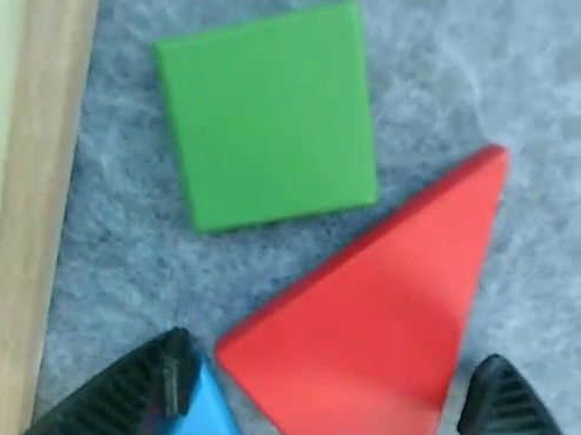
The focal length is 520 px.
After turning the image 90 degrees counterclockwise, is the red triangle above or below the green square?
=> above
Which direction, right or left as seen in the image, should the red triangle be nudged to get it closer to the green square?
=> left
